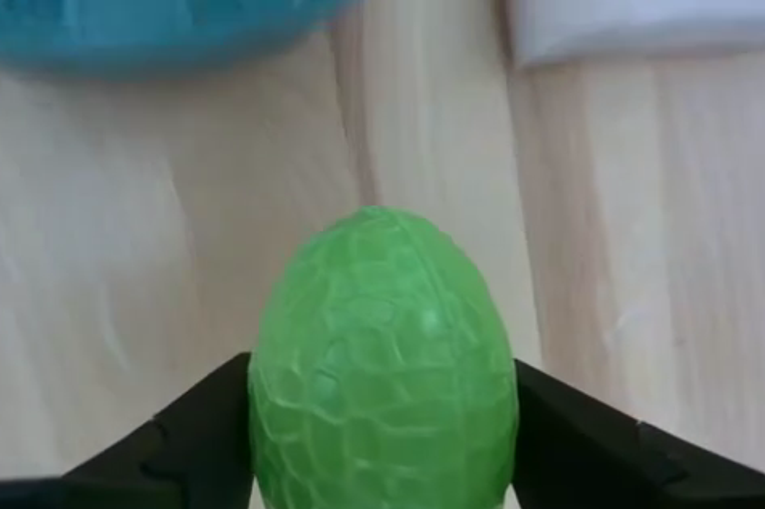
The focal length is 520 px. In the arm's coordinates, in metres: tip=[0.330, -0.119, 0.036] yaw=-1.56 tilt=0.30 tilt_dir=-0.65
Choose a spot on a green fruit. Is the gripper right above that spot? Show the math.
Green fruit: pixel (384, 395)
Going straight down, the gripper lands at: (388, 384)
Offset right in the picture: about -0.010 m
Offset up in the picture: about 0.008 m, ignoring height (the point only appears below the landing spot because of the viewpoint)
Picture right, in the arm's axes = (cos(yaw), sin(yaw)) = (cos(-1.56), sin(-1.56)) = (0.011, -1.000)
Picture up, in the arm's axes = (-sin(yaw), cos(yaw)) = (1.000, 0.011)
Move = offset right * picture right + offset up * picture up = -0.010 * (0.011, -1.000) + 0.008 * (1.000, 0.011) = (0.008, 0.010) m
Target = tip + move = (0.330, -0.119) + (0.008, 0.010) = (0.338, -0.109) m
Length of the move = sqrt(0.008^2 + 0.010^2) = 0.013 m
Lined up (within 0.02 m)? 0.013 < 0.02, so yes
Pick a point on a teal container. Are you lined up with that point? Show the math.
Teal container: pixel (84, 34)
Going straight down, the gripper lands at: (388, 384)
Offset right in the picture: about -0.064 m
Offset up in the picture: about 0.078 m
Picture right, in the arm's axes = (cos(yaw), sin(yaw)) = (cos(-1.56), sin(-1.56)) = (0.011, -1.000)
Picture up, in the arm's axes = (-sin(yaw), cos(yaw)) = (1.000, 0.011)
Move = offset right * picture right + offset up * picture up = -0.064 * (0.011, -1.000) + 0.078 * (1.000, 0.011) = (0.077, 0.065) m
Target = tip + move = (0.330, -0.119) + (0.077, 0.065) = (0.407, -0.054) m
Length of the move = sqrt(0.077^2 + 0.065^2) = 0.101 m
Lined up (within 0.02 m)? 0.101 >= 0.02, so no
